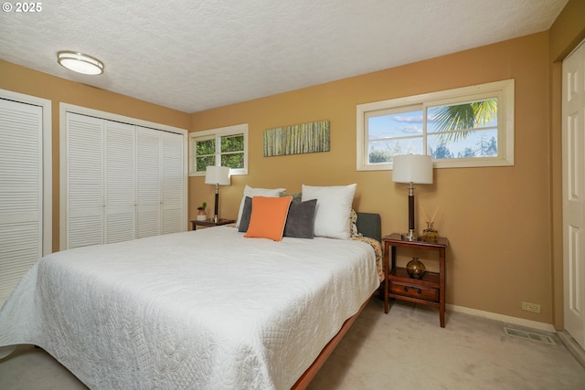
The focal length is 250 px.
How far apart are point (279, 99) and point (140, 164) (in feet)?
7.57

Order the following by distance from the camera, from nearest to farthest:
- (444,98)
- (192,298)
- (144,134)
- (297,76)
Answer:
1. (192,298)
2. (444,98)
3. (297,76)
4. (144,134)

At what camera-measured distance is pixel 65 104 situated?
3.01 meters

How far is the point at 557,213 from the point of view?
2.00m

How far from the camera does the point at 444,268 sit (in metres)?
2.11

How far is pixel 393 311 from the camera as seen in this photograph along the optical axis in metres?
2.41

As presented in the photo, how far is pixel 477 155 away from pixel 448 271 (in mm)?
1149

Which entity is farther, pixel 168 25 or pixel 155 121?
pixel 155 121

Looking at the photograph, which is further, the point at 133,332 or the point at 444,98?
the point at 444,98

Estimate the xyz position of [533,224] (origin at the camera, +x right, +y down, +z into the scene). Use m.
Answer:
(2.05, 0.25, 2.13)

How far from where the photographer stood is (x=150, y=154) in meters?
3.90

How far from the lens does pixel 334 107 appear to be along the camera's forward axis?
3.08 m

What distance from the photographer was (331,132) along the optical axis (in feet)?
10.2

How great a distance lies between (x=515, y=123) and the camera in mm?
2186

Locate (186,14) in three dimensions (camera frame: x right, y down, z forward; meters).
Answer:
(-0.80, -1.38, 1.91)

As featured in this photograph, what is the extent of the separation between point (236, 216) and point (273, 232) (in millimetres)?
1785

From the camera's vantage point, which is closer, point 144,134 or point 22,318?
point 22,318

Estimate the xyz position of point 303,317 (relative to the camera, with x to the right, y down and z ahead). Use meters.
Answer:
(0.05, 0.55, 1.13)

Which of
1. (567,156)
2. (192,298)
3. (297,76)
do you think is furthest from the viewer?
(297,76)

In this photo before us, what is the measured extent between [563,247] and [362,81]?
2.36 metres

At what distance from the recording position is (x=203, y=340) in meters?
0.89

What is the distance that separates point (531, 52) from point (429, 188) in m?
1.38

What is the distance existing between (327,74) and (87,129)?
10.2ft
